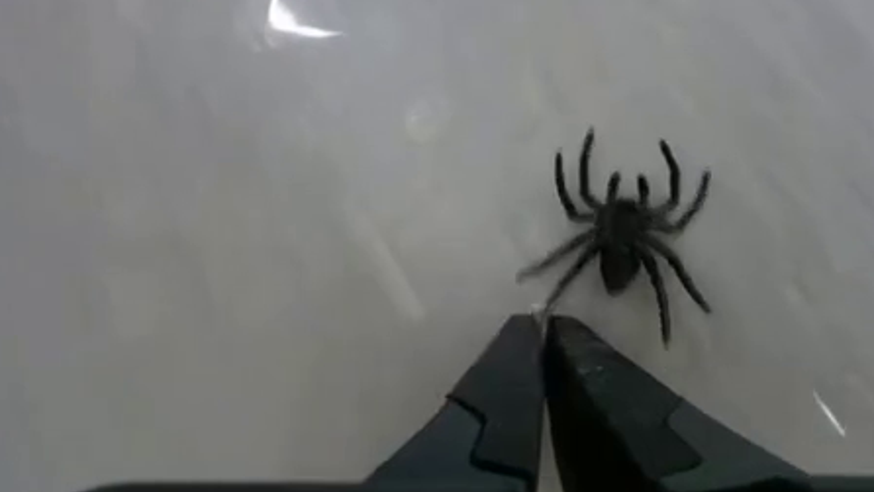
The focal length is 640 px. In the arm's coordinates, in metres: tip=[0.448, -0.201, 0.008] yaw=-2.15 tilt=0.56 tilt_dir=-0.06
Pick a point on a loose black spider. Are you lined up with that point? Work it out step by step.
Loose black spider: pixel (624, 234)
Spot straight below the gripper: (557, 356)
Error right in the picture ≈ 0.012 m
Error up in the picture ≈ 0.021 m
Picture right, in the arm's axes = (cos(yaw), sin(yaw)) = (cos(-2.15), sin(-2.15)) = (-0.547, -0.837)
Picture up, in the arm's axes = (-sin(yaw), cos(yaw)) = (0.837, -0.547)
Move = error right · picture right + error up · picture up = 0.012 · (-0.547, -0.837) + 0.021 · (0.837, -0.547) = (0.011, -0.022) m
Goal = tip + move = (0.448, -0.201) + (0.011, -0.022) = (0.459, -0.223) m
Length of the move = √(0.011² + (-0.022)²) = 0.025 m
Lined up (within 0.02 m)? 0.025 ≥ 0.02, so no
